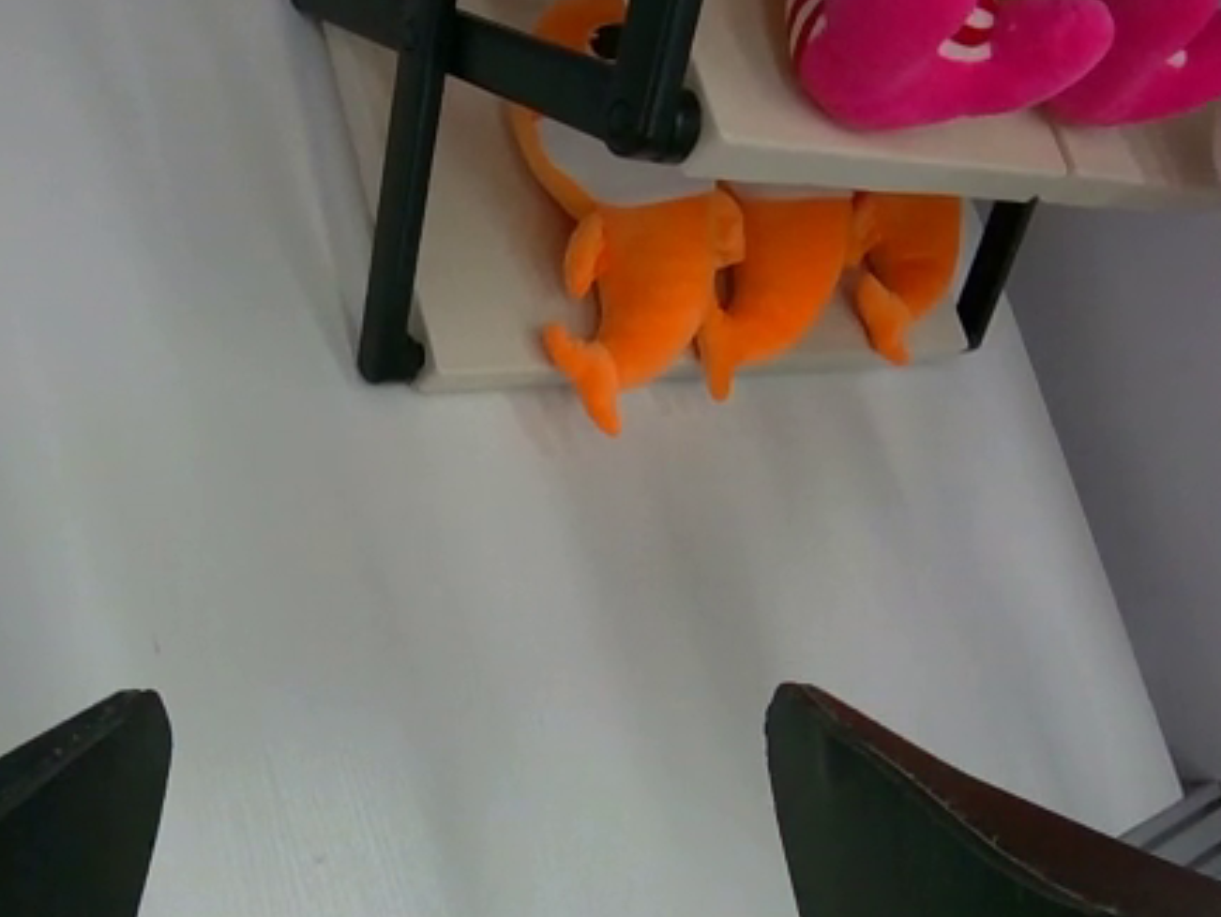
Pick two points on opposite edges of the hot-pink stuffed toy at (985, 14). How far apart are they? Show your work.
Physical size ≈ 11.0 cm
Endpoints: (786, 14), (1109, 14)
Size in pixels = 1109 - 786 = 323 px
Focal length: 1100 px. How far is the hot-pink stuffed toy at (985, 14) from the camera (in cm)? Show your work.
Depth = focal length · physical size / size in pixels = 1100 · 11.0 / 323 = 37.5 cm
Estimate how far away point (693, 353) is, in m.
0.64
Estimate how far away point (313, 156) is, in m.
0.57
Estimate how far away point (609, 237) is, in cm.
57.8
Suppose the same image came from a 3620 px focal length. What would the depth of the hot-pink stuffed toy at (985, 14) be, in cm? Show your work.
Depth = focal length · physical size / size in pixels = 3620 · 11.0 / 323 = 123.3 cm
